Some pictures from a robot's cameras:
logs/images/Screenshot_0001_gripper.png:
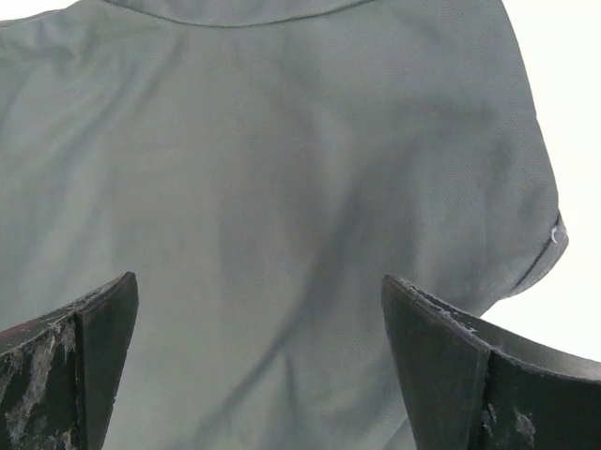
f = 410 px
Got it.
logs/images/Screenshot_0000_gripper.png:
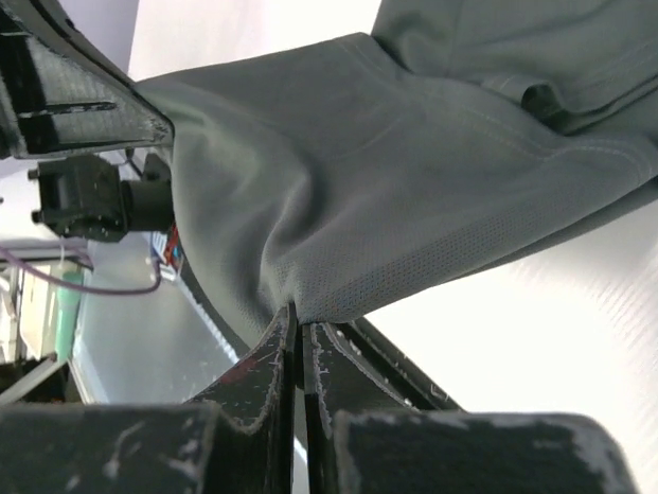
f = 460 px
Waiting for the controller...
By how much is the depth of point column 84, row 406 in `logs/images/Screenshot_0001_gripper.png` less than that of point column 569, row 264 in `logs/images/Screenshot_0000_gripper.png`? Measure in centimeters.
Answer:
14.3 cm
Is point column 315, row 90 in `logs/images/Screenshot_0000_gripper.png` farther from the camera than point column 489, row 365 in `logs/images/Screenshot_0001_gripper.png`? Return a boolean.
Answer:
true
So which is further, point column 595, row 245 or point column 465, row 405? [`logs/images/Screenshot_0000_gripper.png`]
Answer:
point column 465, row 405
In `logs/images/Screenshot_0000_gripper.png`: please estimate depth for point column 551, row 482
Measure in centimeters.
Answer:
3.1 cm
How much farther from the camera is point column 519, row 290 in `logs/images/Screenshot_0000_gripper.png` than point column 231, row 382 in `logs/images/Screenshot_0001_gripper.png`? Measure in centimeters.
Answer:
4.4 cm
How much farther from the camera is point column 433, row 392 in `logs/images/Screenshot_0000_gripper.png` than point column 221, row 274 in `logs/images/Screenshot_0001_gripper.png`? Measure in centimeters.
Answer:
9.6 cm
